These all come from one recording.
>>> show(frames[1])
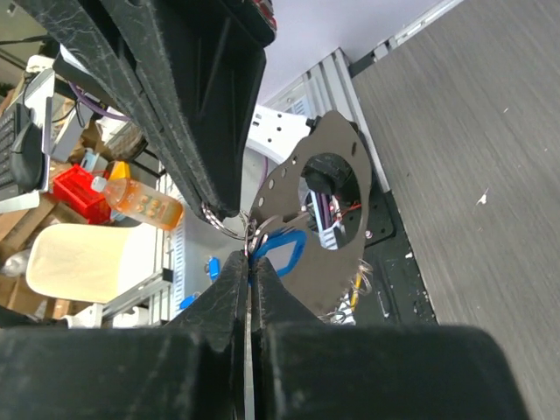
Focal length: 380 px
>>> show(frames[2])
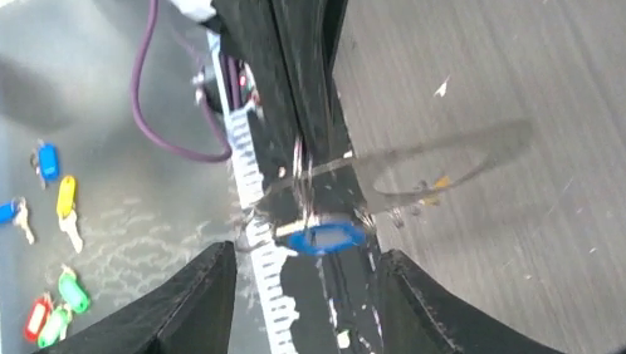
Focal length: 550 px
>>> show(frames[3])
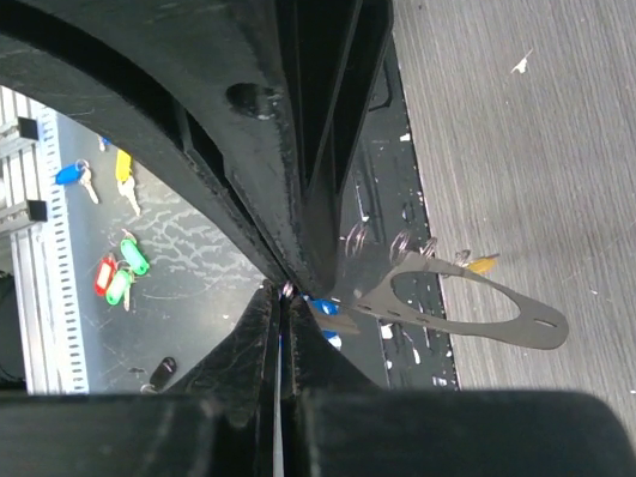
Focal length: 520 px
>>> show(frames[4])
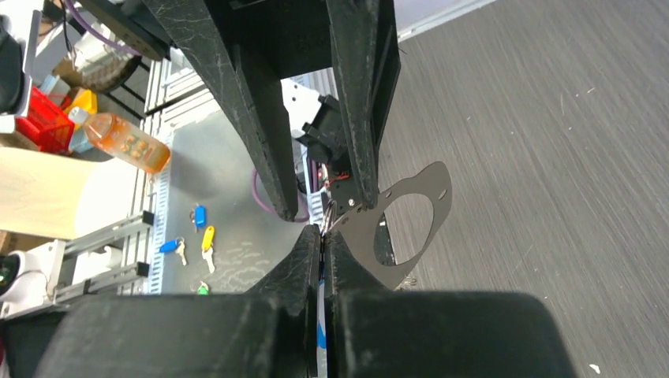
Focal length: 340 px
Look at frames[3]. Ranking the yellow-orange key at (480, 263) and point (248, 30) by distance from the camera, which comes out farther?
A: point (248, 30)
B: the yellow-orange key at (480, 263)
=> B
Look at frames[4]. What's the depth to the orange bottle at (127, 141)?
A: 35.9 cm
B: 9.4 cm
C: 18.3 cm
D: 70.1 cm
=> D
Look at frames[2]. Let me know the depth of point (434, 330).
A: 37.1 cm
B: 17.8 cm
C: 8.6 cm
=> C
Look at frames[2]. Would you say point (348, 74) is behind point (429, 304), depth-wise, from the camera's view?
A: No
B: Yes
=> B
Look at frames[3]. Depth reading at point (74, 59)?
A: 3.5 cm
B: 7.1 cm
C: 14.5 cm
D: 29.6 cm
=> B
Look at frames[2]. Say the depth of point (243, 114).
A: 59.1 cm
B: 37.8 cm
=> A
